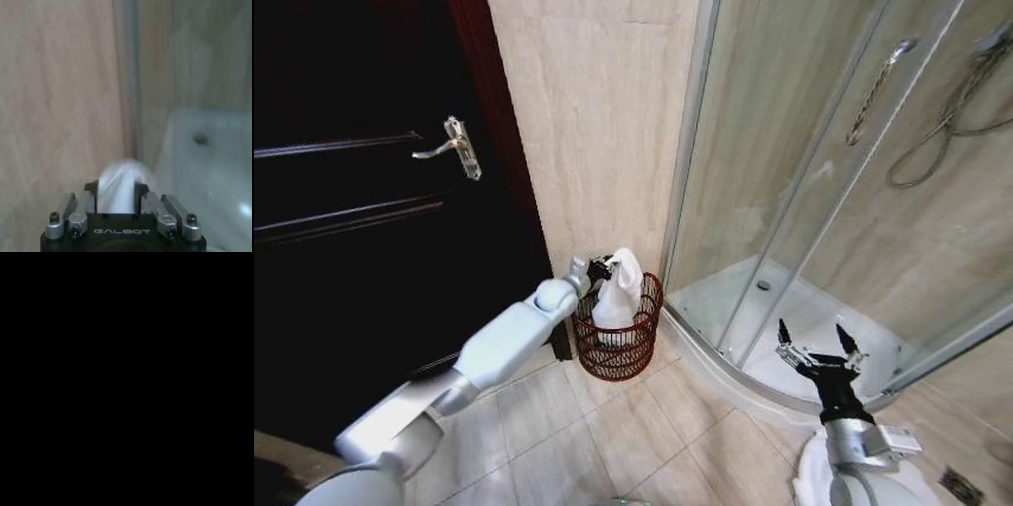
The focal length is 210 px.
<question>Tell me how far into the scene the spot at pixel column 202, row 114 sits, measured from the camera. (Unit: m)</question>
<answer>Approx. 1.41 m.</answer>
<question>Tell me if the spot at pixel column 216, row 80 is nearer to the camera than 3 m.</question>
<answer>Yes.</answer>
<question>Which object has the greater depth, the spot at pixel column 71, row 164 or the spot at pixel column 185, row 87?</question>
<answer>The spot at pixel column 185, row 87.</answer>
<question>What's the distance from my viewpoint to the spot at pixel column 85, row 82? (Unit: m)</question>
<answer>Approx. 0.41 m.</answer>
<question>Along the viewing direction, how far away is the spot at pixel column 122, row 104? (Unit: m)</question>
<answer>Approx. 0.55 m.</answer>
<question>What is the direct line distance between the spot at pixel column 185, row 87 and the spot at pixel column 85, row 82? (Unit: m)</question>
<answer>Approx. 1.08 m.</answer>
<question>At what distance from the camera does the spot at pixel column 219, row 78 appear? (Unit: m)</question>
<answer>Approx. 1.30 m.</answer>
